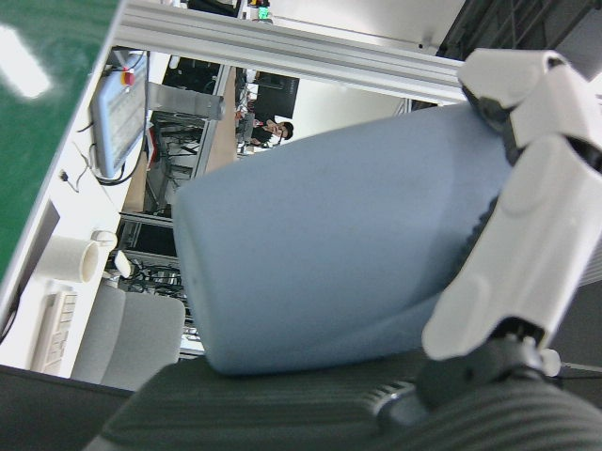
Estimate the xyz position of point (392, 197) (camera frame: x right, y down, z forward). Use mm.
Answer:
(22, -8, 108)

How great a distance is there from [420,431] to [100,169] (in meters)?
1.037

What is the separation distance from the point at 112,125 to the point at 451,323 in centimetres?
97.6

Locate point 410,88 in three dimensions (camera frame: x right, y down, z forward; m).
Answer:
(0.161, -0.209, 0.650)

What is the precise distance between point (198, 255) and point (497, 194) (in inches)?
3.01

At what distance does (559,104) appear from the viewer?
0.280 feet

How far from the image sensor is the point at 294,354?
10.8 cm

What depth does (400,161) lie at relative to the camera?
0.113 m

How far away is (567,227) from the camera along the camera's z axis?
77mm

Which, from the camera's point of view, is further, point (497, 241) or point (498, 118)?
point (498, 118)

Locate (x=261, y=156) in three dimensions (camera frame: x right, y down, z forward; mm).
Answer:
(-11, -20, 119)

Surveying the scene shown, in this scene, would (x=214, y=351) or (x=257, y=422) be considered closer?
(x=257, y=422)

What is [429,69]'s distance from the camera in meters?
0.630

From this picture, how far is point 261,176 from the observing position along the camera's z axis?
0.378ft

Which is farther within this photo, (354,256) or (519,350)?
(354,256)

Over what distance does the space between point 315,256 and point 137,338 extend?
1.600 meters

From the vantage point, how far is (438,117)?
0.121 metres

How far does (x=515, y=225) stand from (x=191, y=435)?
73 mm

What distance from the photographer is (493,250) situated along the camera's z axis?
0.273ft

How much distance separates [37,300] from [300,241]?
902mm

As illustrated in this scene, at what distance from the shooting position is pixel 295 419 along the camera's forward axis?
0.085 meters
